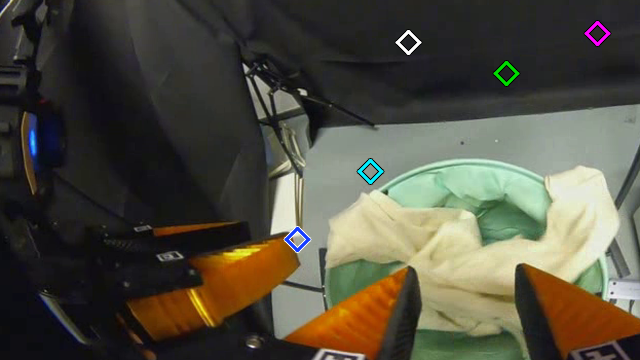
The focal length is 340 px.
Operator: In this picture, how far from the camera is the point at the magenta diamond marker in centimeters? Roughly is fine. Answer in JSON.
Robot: {"estimate_cm": 52}
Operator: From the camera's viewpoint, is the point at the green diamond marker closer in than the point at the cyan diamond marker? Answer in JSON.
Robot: {"estimate": true}
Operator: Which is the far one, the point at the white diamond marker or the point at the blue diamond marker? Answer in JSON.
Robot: {"estimate": "point at the blue diamond marker"}
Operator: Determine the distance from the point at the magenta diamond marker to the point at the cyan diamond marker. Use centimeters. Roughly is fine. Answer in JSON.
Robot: {"estimate_cm": 90}
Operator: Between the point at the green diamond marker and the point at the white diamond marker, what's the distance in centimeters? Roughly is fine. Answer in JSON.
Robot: {"estimate_cm": 31}
